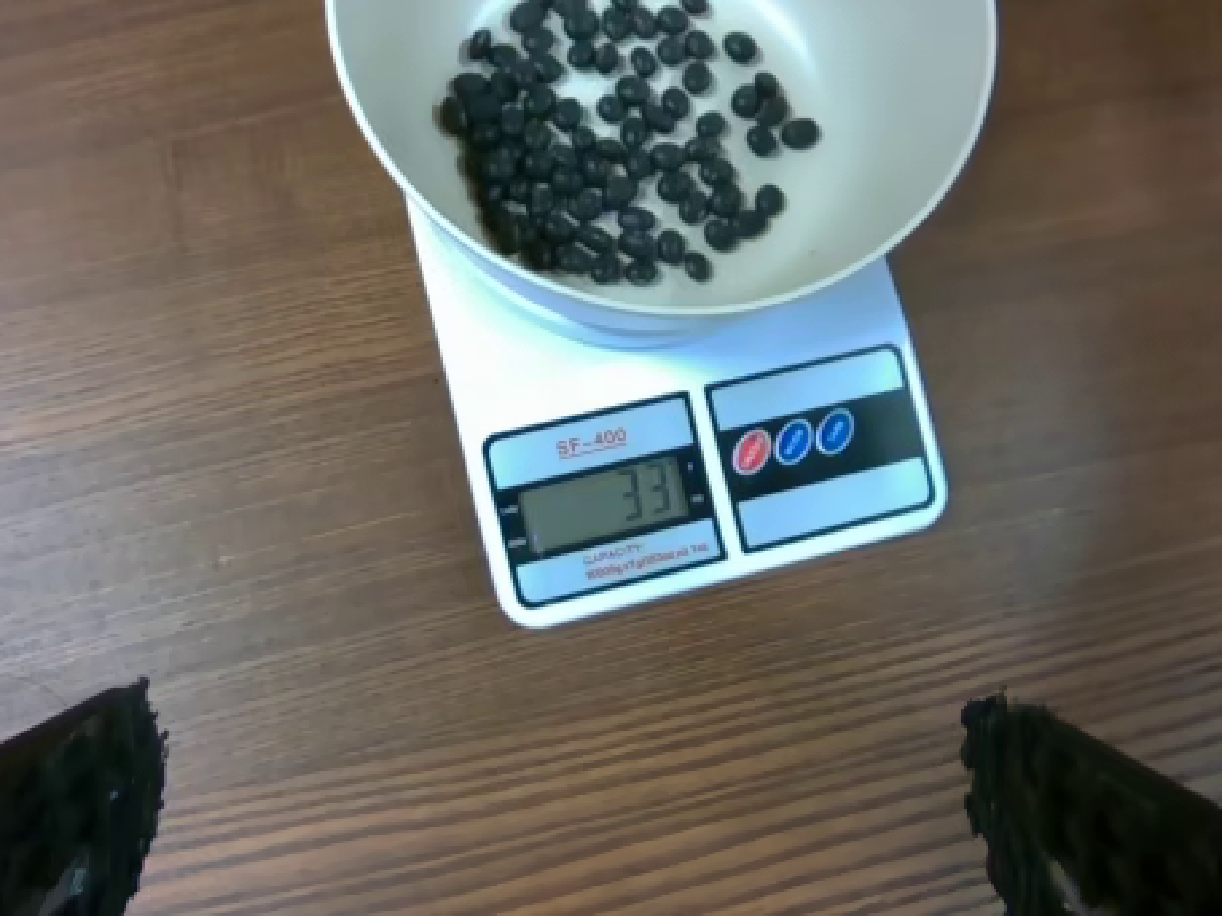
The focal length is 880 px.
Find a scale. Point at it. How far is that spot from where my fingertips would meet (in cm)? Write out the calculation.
Where the fingertips would meet: pixel (575, 743), depth ≈ 9.5 cm
Scale: pixel (718, 458), depth ≈ 28.0 cm
Forward = object depth - fingertip depth = 28.0 - 9.5 = 18.5 cm
Right of the fingertips ≈ 4.4 cm
Down from the fingertips ≈ -2.6 cm
Distance = √(forward² + right² + down²) = √(18.5² + 4.4² + (-2.6)²) = 19.2 cm
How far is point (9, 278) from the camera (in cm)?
29.3
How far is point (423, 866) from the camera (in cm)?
27.2
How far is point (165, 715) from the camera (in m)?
0.27
